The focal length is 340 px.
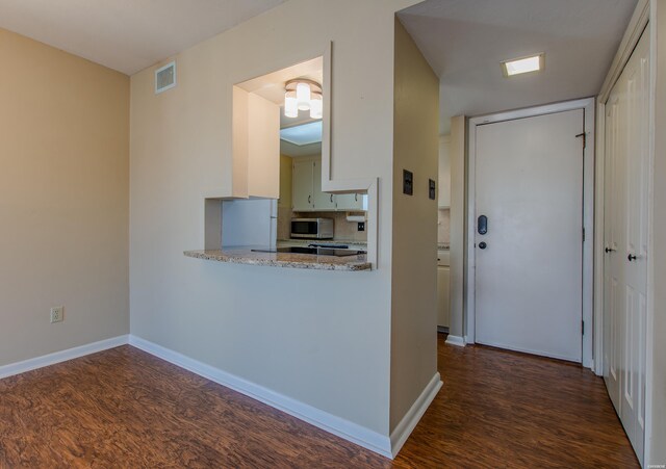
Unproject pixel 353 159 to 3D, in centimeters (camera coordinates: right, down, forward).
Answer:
(11, -39, 176)

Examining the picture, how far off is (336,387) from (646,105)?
1965 millimetres

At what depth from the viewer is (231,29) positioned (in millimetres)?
2279

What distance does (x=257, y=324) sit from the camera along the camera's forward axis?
7.06 feet

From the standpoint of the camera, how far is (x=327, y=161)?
1832 mm

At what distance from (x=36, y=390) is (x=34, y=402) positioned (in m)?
0.20

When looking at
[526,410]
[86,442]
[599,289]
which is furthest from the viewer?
[599,289]

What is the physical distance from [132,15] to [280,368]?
237cm

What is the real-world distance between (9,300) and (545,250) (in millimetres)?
4108

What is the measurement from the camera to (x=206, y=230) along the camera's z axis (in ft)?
8.08

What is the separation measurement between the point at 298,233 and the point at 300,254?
9.11ft

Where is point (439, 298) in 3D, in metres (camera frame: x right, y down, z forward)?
(1.12, 0.68, 3.57)

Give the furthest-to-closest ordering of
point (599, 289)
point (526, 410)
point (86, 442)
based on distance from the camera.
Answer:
point (599, 289)
point (526, 410)
point (86, 442)

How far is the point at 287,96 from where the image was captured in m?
2.39

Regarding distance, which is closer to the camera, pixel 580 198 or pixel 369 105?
pixel 369 105

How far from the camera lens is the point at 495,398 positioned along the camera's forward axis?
7.07ft

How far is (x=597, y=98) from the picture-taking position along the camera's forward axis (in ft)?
8.38

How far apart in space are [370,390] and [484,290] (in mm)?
1863

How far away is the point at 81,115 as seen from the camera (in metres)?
2.76

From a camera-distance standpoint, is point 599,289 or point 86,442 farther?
point 599,289

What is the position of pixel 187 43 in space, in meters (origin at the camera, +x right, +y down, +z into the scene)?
(-1.05, -1.39, 2.46)

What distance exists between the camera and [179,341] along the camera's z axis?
2648mm

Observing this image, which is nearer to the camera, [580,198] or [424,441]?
[424,441]
